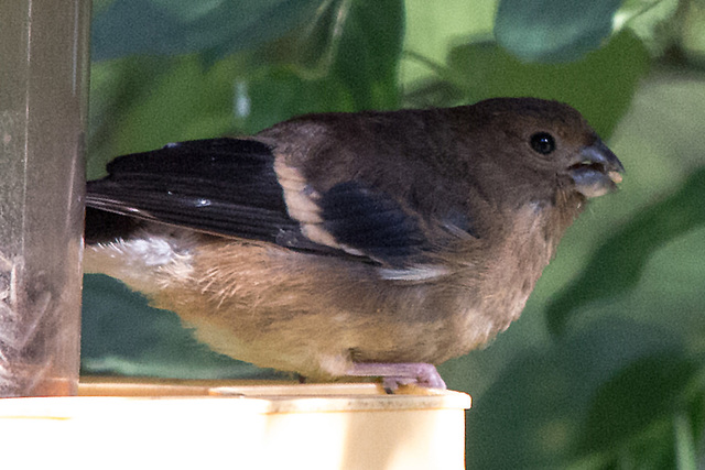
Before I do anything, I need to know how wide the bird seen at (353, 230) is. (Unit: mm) 57 mm
